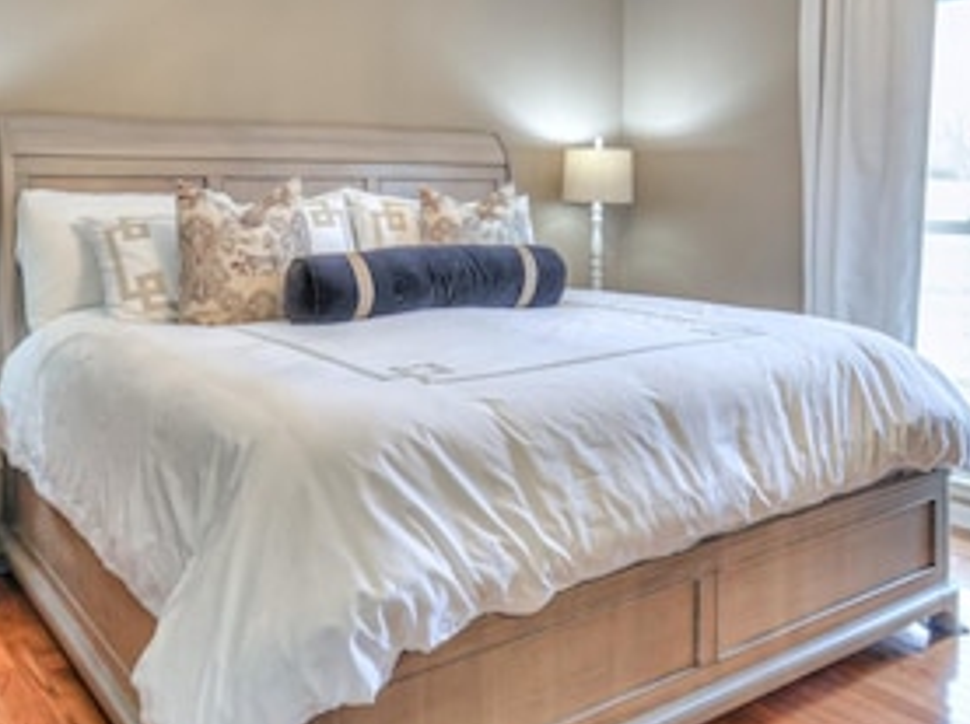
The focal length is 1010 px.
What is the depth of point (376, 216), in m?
3.659
